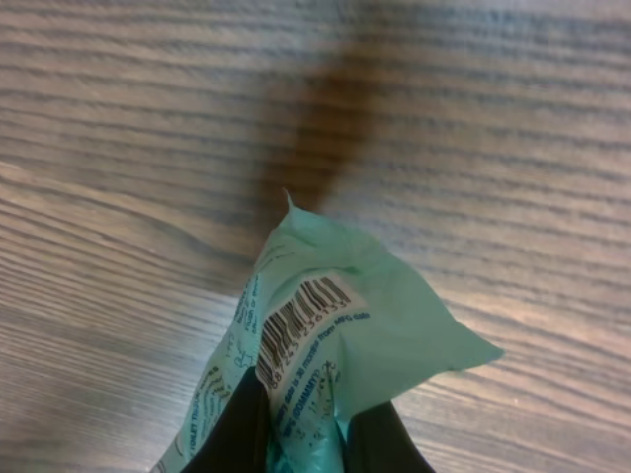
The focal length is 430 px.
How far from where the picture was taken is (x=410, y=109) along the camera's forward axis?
5.14 inches

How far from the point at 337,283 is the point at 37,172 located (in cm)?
13.0

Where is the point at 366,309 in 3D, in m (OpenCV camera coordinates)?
(0.010, 0.014, 0.084)

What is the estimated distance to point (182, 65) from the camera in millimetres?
131

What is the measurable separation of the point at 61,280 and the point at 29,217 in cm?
3.0

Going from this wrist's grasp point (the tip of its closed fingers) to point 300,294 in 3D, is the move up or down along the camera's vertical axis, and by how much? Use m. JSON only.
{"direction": "up", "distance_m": 0.022}

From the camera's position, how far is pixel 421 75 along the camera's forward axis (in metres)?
0.126

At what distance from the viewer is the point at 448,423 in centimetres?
19.2

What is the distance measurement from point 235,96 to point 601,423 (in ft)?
0.645

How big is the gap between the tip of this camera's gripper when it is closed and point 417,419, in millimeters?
120

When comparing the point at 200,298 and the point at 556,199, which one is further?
the point at 200,298

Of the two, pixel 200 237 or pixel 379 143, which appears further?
pixel 200 237

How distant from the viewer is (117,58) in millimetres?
132

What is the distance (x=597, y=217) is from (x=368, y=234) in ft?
0.241

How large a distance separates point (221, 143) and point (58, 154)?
6.2 centimetres

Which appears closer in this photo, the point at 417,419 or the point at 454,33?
the point at 454,33

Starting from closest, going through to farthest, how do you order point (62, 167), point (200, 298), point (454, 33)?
point (454, 33)
point (62, 167)
point (200, 298)

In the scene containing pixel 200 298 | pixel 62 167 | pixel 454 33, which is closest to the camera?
pixel 454 33

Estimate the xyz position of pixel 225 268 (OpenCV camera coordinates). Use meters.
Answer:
(-0.035, 0.013, 0.165)

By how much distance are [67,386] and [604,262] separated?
24.2 centimetres

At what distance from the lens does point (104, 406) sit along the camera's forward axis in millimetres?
214

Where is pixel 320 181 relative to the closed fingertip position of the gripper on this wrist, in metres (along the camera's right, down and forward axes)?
(0.006, -0.052, 0.049)

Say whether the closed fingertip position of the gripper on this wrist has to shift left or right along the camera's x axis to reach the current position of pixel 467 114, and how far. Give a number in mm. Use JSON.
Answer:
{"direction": "right", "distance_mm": 50}

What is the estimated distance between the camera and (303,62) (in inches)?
5.01

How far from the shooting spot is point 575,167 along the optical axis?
0.439 ft

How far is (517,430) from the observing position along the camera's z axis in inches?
7.47

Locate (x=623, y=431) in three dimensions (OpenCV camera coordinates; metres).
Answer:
(0.130, 0.082, 0.183)
